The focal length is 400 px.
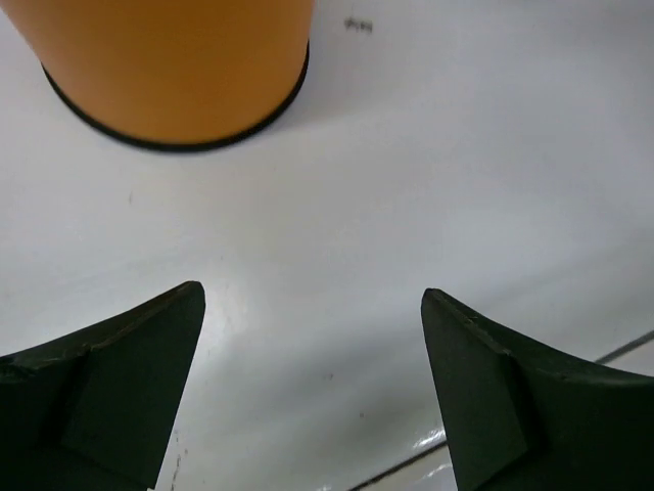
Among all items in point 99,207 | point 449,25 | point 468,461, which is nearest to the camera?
point 468,461

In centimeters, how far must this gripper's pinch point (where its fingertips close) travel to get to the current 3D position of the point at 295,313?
17.7

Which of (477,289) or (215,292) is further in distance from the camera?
(477,289)

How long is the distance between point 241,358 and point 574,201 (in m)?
0.352

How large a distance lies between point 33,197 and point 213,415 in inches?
8.49

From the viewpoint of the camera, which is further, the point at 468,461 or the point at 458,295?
the point at 458,295

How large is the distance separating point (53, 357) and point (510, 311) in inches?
13.98

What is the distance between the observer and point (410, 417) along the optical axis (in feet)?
1.045

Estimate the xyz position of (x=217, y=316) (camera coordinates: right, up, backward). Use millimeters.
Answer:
(-85, -52, -310)

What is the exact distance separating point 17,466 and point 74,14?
0.224 metres

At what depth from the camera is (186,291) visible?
0.134m

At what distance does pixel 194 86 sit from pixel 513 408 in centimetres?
26.6

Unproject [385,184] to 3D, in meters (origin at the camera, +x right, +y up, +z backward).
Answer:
(0.053, 0.058, -0.364)

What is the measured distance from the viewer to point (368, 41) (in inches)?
15.68

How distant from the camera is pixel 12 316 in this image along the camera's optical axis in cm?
28.4

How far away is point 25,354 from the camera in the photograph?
8.1 cm

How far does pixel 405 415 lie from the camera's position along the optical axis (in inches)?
12.53

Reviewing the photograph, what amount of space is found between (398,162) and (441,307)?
0.883ft

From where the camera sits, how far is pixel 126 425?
9.5cm

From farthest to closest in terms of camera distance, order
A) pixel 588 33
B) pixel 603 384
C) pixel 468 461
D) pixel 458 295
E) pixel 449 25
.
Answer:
pixel 588 33 → pixel 449 25 → pixel 458 295 → pixel 468 461 → pixel 603 384

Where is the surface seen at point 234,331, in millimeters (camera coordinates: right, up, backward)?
(-71, -64, -310)

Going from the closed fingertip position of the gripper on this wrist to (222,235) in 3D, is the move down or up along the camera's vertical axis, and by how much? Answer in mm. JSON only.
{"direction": "up", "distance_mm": 28}

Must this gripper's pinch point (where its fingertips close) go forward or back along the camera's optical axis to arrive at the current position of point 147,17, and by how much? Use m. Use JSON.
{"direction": "forward", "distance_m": 0.054}

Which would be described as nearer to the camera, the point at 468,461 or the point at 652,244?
the point at 468,461

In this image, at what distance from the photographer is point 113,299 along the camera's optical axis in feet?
0.983

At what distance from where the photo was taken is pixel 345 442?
306 millimetres

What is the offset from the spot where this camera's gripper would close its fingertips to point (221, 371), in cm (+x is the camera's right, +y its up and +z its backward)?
(-7.4, -7.6, -15.2)
